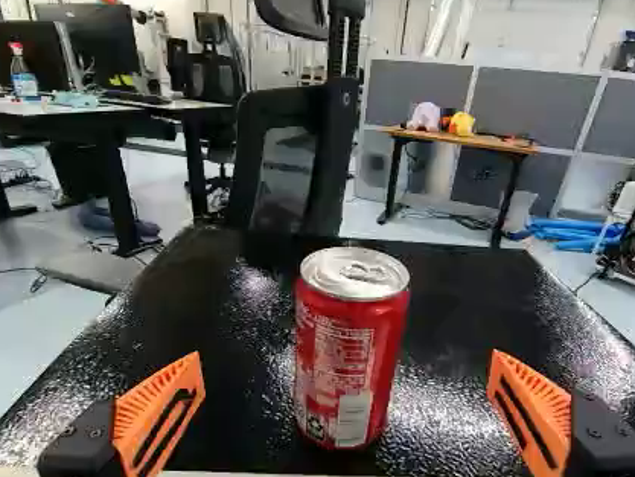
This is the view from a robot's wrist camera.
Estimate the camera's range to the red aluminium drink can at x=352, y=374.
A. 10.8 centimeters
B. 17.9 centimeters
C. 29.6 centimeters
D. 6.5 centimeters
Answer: B.
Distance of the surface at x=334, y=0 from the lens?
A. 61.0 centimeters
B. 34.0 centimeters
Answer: A.
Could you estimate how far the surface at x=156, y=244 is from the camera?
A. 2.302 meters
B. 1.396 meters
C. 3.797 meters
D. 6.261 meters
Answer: A.
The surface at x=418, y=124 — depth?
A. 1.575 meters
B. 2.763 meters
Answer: B.
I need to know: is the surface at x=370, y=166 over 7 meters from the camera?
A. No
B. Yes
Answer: A.
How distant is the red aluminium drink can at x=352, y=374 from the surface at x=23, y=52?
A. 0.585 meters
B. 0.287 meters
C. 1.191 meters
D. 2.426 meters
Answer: D.
